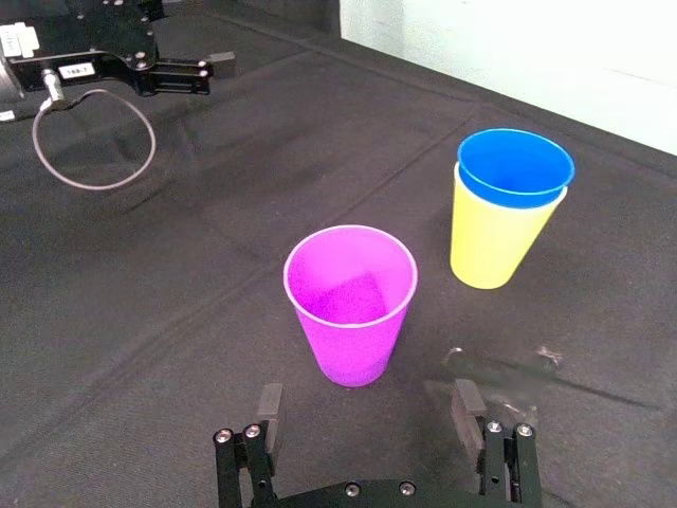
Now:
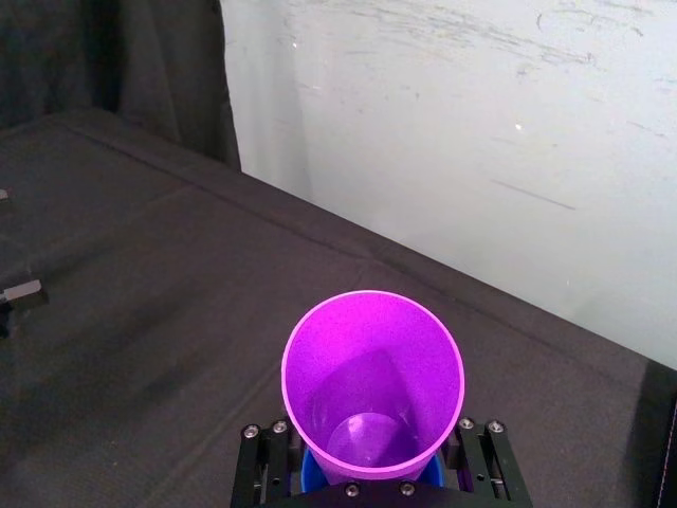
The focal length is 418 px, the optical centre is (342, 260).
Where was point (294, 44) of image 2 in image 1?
out of view
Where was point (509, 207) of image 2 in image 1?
[610, 95]
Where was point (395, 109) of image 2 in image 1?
out of view
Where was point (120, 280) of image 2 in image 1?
[261, 110]
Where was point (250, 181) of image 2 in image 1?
[363, 49]
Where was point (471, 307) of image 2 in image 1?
[576, 140]
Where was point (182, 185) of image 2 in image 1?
[303, 51]
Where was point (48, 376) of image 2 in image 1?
[216, 163]
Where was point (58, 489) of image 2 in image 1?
[238, 224]
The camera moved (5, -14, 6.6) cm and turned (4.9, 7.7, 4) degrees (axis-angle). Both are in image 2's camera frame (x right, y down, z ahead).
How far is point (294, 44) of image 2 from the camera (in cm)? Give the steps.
In image 1: out of view, so can't triangulate
Depth ≈ 71.5 cm
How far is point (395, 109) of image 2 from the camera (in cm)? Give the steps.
In image 1: out of view, so can't triangulate
Depth ≈ 66.3 cm
